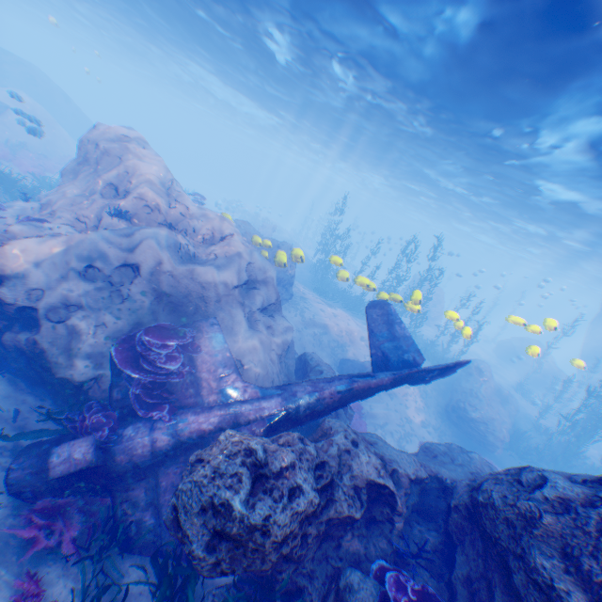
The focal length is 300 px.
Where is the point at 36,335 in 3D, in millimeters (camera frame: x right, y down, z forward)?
(-6048, 784, 6875)

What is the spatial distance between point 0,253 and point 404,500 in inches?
407

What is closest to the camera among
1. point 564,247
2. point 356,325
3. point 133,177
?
point 133,177

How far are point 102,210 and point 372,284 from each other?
32.4 feet

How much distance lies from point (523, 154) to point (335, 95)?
11234 millimetres

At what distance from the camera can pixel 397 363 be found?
28.1 ft

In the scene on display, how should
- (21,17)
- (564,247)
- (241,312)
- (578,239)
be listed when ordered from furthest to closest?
(21,17) → (564,247) → (578,239) → (241,312)

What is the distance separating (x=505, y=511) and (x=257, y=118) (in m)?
43.8

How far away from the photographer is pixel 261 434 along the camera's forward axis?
6.48 m

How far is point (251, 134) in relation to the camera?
5591cm

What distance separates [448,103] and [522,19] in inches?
234

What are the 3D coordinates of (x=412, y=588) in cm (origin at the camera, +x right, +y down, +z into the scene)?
(160, 412, 432)

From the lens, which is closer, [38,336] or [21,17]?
[38,336]

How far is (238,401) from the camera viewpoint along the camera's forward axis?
6660 millimetres

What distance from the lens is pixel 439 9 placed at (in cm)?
889

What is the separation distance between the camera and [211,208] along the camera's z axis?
4131 cm

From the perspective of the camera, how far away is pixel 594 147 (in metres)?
11.7

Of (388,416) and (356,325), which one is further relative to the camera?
(356,325)

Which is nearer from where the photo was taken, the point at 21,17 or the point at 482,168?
the point at 482,168

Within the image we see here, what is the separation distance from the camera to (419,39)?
10508 millimetres

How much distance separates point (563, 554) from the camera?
3744 mm

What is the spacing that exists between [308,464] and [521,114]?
585 inches

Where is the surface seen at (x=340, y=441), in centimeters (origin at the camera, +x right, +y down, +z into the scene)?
(72, 261, 558)
